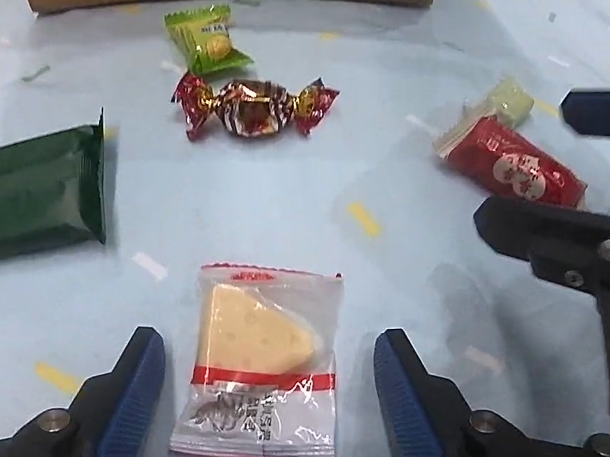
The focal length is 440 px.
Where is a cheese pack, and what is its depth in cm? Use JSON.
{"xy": [264, 405], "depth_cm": 10.7}
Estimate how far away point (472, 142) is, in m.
0.147
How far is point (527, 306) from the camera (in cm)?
12.7
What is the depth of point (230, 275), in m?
0.128
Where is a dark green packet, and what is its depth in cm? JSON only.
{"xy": [30, 196], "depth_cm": 13.7}
